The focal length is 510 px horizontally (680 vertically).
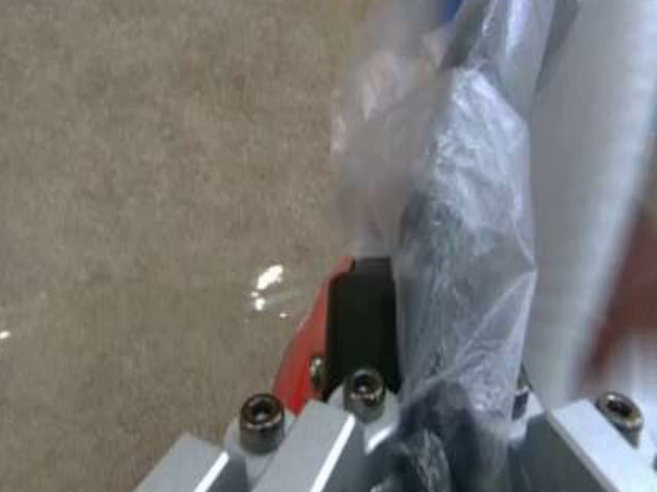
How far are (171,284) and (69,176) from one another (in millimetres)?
122

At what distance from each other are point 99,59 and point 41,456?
0.989 ft

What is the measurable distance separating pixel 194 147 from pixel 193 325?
0.146m

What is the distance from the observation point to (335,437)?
84mm

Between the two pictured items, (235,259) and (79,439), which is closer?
(79,439)

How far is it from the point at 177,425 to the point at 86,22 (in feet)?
1.115

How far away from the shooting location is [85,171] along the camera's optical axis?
485mm

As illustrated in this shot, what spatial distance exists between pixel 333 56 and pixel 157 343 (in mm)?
330

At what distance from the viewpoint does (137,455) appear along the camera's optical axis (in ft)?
1.309

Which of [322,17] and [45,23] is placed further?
[322,17]

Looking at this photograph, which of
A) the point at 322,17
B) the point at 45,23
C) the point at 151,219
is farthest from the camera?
the point at 322,17

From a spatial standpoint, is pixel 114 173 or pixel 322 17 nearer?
pixel 114 173

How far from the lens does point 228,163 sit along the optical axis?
52.4cm

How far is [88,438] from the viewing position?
396 millimetres

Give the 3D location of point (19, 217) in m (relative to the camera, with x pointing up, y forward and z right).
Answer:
(0.018, 0.453, -0.266)

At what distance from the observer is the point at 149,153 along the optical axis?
50.8 centimetres

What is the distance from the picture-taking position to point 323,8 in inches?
25.35

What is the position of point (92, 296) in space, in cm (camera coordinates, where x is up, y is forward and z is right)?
(-3.2, 44.0, -19.8)

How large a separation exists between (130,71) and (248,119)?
0.125 metres

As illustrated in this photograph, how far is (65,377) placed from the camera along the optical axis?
40.9 centimetres

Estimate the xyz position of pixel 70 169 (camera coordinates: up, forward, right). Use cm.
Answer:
(5.3, 48.2, -23.6)

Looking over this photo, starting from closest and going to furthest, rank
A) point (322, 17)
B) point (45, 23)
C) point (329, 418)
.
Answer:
1. point (329, 418)
2. point (45, 23)
3. point (322, 17)

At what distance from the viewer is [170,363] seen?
0.433 meters
